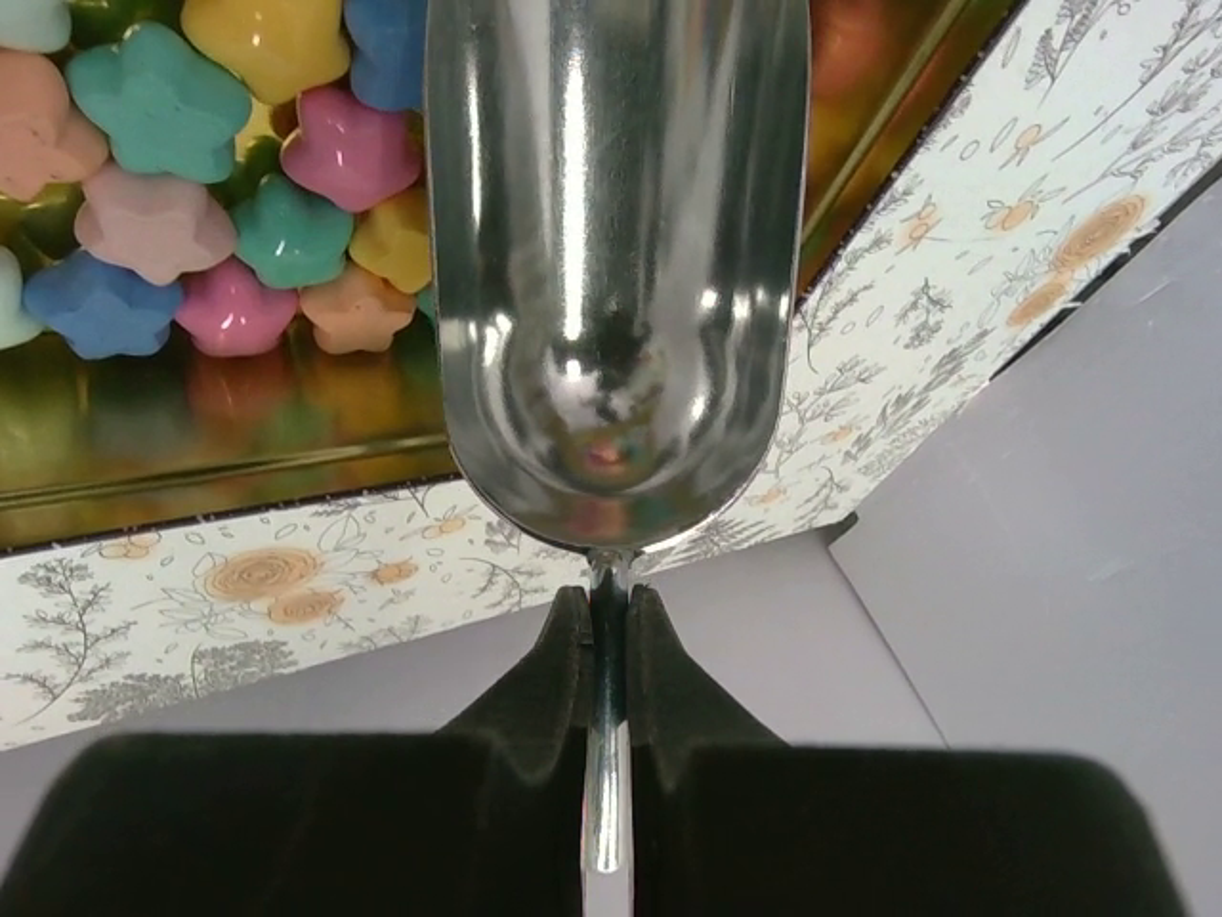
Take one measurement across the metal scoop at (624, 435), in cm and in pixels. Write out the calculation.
Physical size: about 5.5 cm
Opposite edges: (449, 435), (770, 435)
Size in the image = 770 - 449 = 321 px
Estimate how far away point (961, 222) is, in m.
0.237
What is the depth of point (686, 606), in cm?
49.1
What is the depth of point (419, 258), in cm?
15.5
